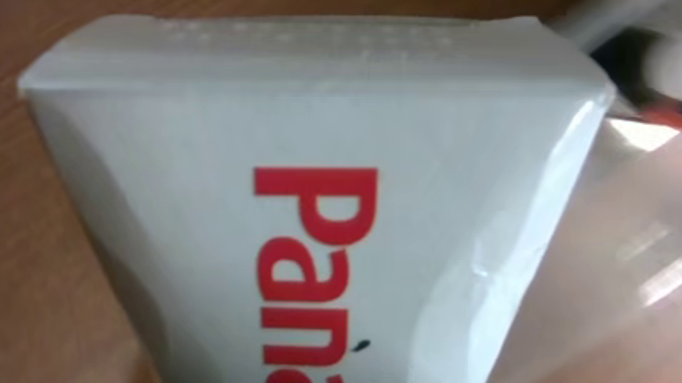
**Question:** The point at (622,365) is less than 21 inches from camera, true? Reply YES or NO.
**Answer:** YES

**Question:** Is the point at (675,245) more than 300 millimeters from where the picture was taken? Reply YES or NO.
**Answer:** YES

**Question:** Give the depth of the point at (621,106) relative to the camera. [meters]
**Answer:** ~0.270 meters

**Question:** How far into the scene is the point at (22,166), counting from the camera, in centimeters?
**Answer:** ~29.1 centimeters

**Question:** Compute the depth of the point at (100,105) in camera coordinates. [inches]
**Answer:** ~1.9 inches

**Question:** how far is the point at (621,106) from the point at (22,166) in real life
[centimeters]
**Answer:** ~34.2 centimeters

